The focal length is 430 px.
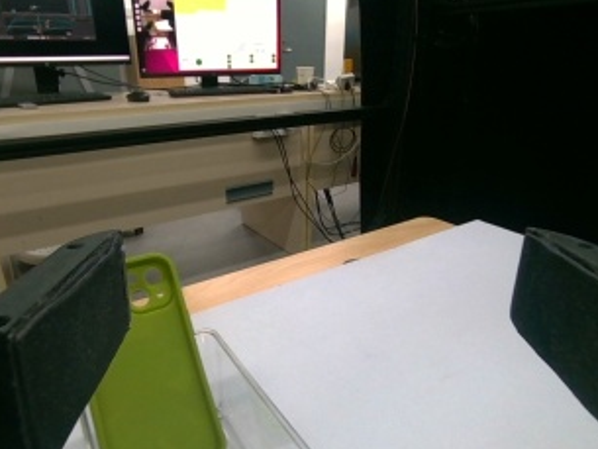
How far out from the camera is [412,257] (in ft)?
1.961

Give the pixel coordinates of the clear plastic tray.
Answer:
[259, 406]

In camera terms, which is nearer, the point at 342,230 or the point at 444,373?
the point at 444,373

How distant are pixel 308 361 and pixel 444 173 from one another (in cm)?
138.2

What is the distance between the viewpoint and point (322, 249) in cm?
67.0

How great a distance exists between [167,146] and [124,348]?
1.264 metres

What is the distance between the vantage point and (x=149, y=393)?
0.280 metres

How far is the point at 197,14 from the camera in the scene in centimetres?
168.4

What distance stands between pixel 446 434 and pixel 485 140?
4.316 ft

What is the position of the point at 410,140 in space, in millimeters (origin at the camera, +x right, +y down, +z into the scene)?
(413, -315, 1608)

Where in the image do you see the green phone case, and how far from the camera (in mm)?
(155,377), 284 mm

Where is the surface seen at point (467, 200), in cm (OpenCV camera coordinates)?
(60.1, -8.5, 155.8)

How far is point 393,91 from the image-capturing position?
5.076 ft

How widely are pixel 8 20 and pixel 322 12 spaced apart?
267.6 cm

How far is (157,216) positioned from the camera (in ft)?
4.994

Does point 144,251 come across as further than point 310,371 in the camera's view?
Yes

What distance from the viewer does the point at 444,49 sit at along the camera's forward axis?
1513 mm

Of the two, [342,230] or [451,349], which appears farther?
[342,230]

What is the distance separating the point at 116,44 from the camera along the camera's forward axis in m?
1.596
